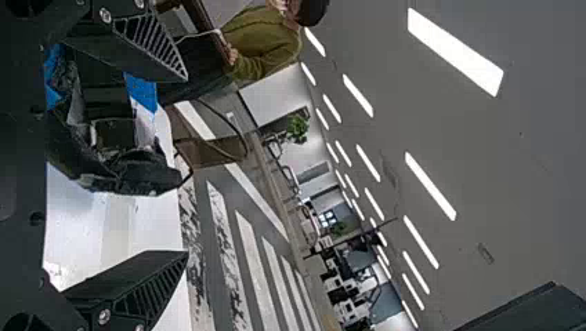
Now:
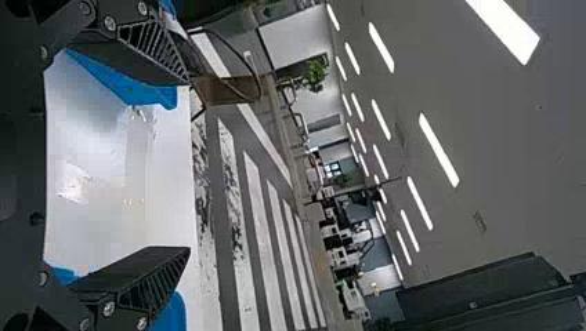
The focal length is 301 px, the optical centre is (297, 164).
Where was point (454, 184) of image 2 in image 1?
[451, 217]
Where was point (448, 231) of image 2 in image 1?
[455, 267]
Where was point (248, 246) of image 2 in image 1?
[249, 313]
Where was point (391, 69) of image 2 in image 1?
[371, 114]
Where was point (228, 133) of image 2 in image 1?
[219, 194]
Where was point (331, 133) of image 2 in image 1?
[320, 181]
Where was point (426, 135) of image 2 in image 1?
[414, 172]
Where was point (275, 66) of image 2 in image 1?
[259, 124]
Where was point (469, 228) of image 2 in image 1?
[476, 261]
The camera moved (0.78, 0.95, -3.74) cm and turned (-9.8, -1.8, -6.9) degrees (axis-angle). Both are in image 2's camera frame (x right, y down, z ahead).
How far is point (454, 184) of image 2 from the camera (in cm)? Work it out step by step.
Same point in image 1: (451, 217)
Lens distortion: small
Without the rotation = (451, 217) rotated by (9.8, 1.8, 6.9) degrees = (455, 184)
Parallax in x = 455 − 454 = 1 px, too small to triangulate
Estimated depth ≈ 433.0 cm
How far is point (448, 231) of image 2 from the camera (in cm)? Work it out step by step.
Same point in image 1: (455, 267)
Lens distortion: small
Without the rotation = (455, 267) rotated by (9.8, 1.8, 6.9) degrees = (449, 231)
Parallax in x = 449 − 448 = 1 px, too small to triangulate
Estimated depth ≈ 520.8 cm
